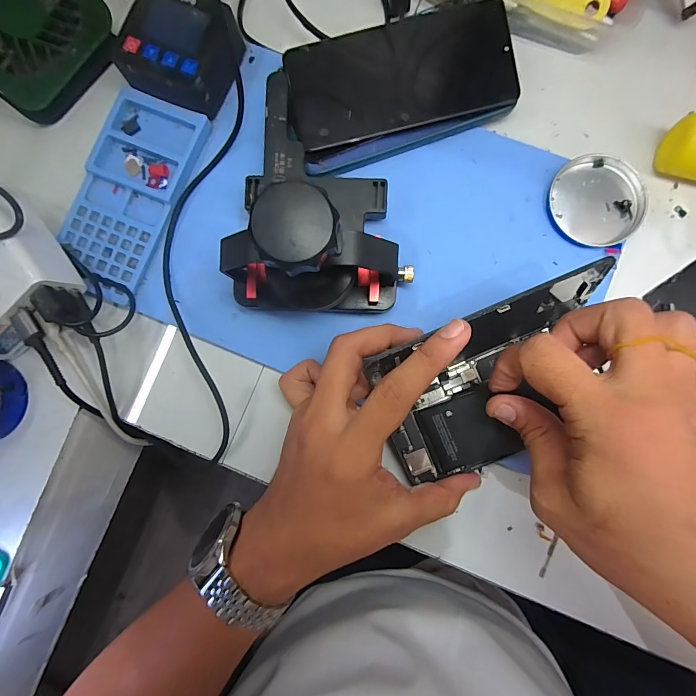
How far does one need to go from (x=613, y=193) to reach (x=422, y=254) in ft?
0.464

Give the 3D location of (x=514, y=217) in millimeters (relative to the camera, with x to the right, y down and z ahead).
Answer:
(120, -94, 273)

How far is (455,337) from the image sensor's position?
0.603 feet

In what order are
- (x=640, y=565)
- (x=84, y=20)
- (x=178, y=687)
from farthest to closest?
(x=84, y=20) > (x=178, y=687) > (x=640, y=565)

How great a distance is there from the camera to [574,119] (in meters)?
0.286

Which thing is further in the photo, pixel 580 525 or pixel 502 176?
pixel 502 176

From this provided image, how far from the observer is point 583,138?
285 mm

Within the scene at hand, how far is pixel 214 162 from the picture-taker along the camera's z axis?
285 mm

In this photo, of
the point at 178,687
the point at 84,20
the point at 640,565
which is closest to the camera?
the point at 640,565

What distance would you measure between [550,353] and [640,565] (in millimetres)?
90

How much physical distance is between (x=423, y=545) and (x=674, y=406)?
6.89 inches

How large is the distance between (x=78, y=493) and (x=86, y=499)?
0.018 meters

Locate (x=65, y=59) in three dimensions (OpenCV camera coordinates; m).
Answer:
(-0.206, -0.210, 0.275)

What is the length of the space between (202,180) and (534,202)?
0.801ft

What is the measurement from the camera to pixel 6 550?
0.880 ft

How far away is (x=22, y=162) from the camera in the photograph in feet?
0.985

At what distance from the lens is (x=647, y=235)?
0.901 feet

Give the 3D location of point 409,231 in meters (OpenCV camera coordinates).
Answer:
(0.045, -0.084, 0.272)

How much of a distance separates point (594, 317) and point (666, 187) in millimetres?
170

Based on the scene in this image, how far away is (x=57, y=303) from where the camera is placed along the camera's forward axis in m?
0.235

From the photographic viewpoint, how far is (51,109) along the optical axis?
11.42 inches

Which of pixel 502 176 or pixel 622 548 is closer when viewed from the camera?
pixel 622 548

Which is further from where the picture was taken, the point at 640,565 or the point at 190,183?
the point at 190,183
